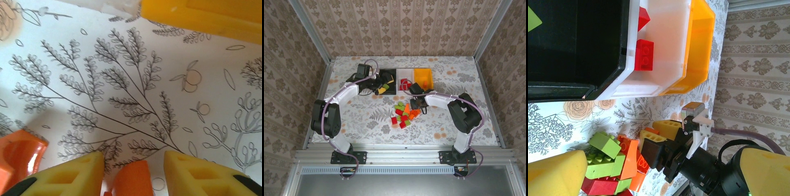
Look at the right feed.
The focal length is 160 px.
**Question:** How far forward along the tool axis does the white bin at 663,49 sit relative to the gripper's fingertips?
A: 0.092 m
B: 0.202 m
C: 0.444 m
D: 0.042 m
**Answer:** B

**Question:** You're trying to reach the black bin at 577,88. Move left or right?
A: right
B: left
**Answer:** B

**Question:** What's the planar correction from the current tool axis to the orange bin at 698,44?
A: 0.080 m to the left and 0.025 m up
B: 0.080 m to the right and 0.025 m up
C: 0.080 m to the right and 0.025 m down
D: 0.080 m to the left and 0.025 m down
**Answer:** B

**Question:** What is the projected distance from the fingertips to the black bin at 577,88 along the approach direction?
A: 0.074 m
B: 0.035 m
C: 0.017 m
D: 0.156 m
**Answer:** A

